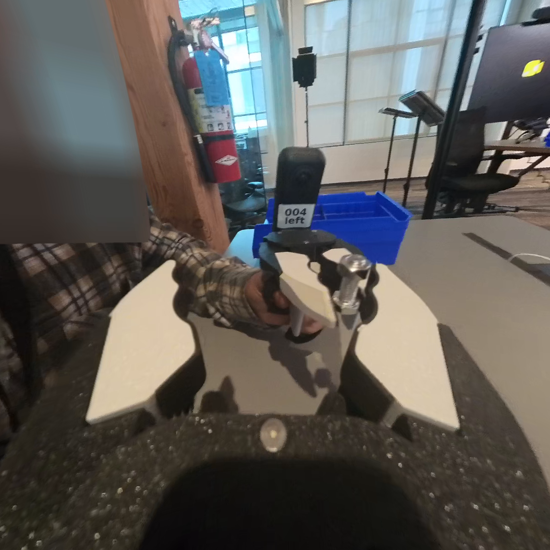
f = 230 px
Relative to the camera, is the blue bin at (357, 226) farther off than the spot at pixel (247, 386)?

Yes

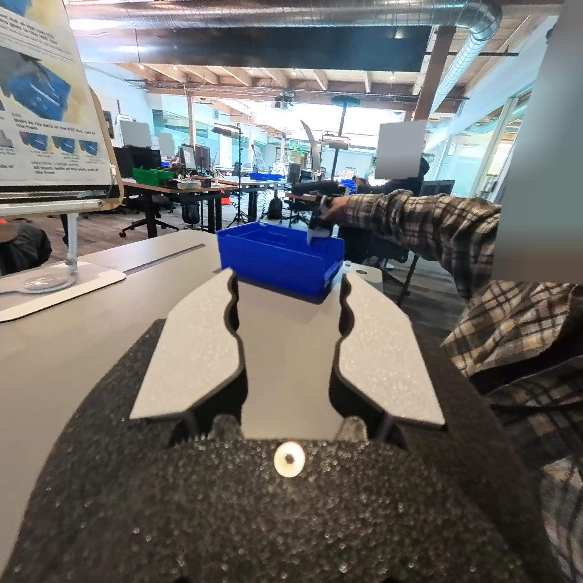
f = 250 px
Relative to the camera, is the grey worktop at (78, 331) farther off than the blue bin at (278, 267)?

No

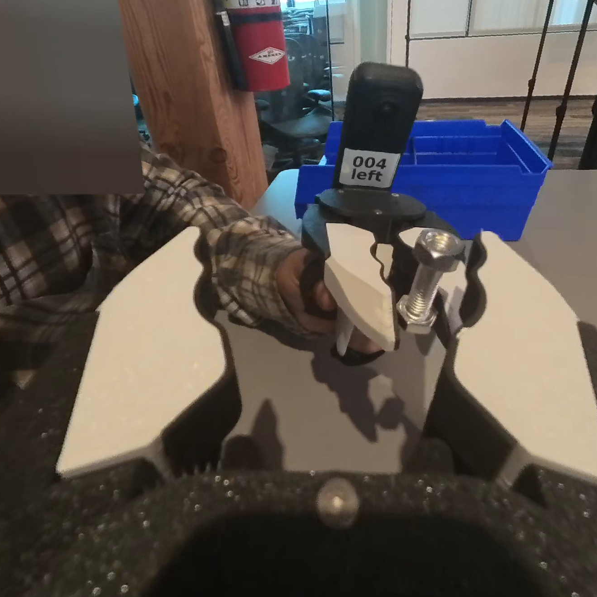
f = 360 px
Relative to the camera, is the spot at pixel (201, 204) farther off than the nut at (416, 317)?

Yes

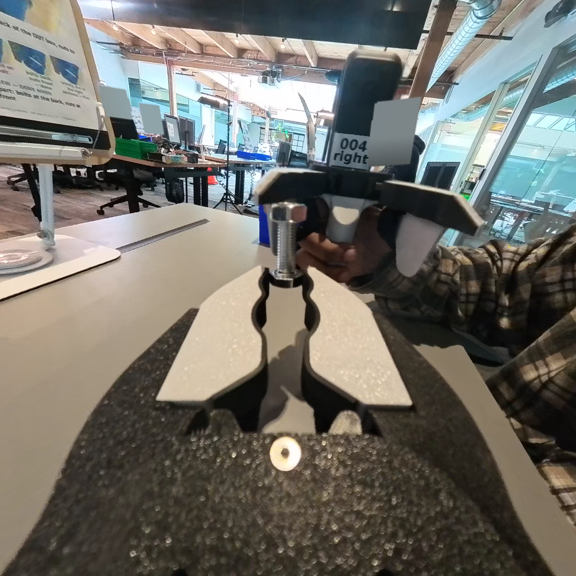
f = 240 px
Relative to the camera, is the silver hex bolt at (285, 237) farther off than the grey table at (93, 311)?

No

